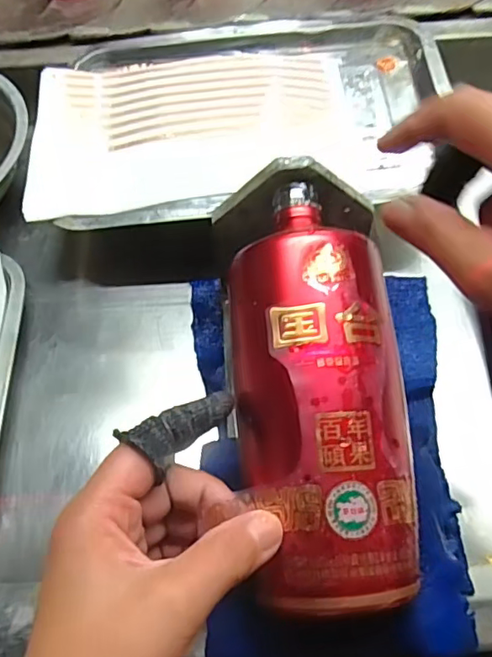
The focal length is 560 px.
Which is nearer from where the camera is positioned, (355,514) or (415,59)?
(355,514)

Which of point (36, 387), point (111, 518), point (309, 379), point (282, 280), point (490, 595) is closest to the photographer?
point (111, 518)

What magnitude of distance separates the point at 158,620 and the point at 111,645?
0.66 inches

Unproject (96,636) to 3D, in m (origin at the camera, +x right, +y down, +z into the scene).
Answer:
(-0.051, 0.104, 0.187)

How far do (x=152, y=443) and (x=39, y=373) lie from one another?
0.189 metres

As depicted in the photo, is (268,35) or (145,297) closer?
(145,297)

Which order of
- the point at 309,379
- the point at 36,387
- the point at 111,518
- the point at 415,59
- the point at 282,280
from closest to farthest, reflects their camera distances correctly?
the point at 111,518 < the point at 309,379 < the point at 282,280 < the point at 36,387 < the point at 415,59

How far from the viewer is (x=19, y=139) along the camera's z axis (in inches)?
16.93

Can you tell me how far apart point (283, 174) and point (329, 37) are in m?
0.248

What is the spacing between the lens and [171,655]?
191 mm

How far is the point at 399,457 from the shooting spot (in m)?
0.248

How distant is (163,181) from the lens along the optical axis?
41.9 centimetres

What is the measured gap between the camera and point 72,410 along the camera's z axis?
1.261 ft

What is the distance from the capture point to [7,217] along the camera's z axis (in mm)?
414

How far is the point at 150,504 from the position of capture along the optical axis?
24.5cm

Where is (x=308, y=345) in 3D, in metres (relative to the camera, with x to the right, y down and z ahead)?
(0.028, 0.007, 0.246)

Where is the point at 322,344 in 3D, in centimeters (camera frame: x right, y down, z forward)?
(3.4, 0.7, 24.6)

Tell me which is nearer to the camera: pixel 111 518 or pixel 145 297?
pixel 111 518

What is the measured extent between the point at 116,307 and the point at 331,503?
24.5cm

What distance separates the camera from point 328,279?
0.838ft

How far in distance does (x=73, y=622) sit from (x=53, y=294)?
0.911 ft

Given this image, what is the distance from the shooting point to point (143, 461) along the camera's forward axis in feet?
0.761

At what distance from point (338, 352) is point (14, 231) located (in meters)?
0.285
